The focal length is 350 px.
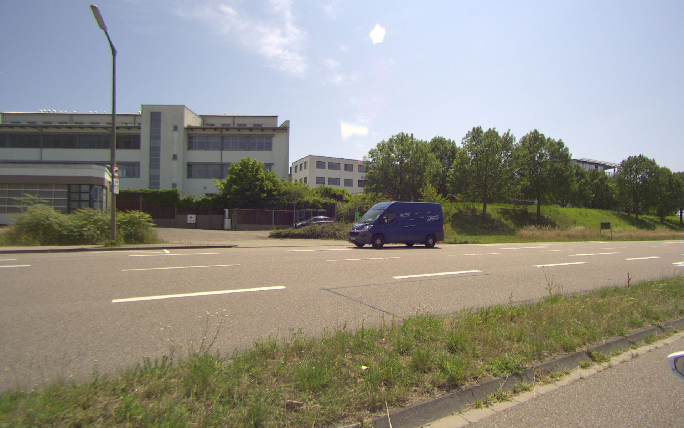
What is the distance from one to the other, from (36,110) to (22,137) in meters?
5.31

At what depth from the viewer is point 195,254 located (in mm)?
12330

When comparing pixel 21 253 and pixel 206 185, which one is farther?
pixel 206 185

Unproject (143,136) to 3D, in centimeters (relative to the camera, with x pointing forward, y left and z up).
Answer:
(4949, 2843, 1086)

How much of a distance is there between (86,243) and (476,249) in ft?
57.6

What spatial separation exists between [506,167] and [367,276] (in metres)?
32.8

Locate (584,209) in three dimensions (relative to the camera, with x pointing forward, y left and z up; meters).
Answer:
(53.56, -36.67, 1.05)

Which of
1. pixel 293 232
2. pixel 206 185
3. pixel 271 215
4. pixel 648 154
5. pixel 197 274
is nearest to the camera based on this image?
pixel 197 274

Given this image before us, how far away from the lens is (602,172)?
222 ft

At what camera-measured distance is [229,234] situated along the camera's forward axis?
2364 cm

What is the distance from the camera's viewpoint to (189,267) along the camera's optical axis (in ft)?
30.7

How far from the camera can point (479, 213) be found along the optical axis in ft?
132

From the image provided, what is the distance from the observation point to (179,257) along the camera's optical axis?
11.2m

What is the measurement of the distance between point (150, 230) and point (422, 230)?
14.2 metres

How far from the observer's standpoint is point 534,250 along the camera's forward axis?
16578mm

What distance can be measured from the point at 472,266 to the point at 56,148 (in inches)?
2437

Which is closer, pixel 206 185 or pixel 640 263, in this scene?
pixel 640 263

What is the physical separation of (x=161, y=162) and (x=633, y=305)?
54.2 metres

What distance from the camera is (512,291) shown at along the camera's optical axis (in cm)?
693

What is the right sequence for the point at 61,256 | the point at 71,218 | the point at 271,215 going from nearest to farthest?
the point at 61,256 < the point at 71,218 < the point at 271,215

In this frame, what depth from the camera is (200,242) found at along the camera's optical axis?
17.1 metres

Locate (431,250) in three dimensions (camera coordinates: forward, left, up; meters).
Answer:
(15.46, -3.85, -1.43)

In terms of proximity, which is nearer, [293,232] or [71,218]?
[71,218]
